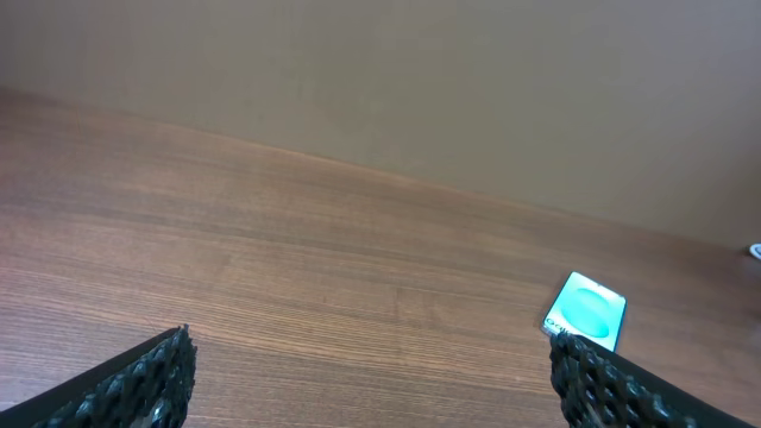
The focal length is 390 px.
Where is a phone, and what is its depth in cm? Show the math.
Position in the image: (587, 309)
Edge pixels: (554, 301), (622, 319)
Apparent size = sqrt((622 - 554)**2 + (319 - 301)**2) = 70 px
Real size ~ 8.1 cm
Depth = focal length * real size / apparent size = 390 * 8.1 / 70 = 45.1 cm
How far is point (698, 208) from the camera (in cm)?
70.1
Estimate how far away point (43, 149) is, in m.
0.449
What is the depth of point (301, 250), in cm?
40.7
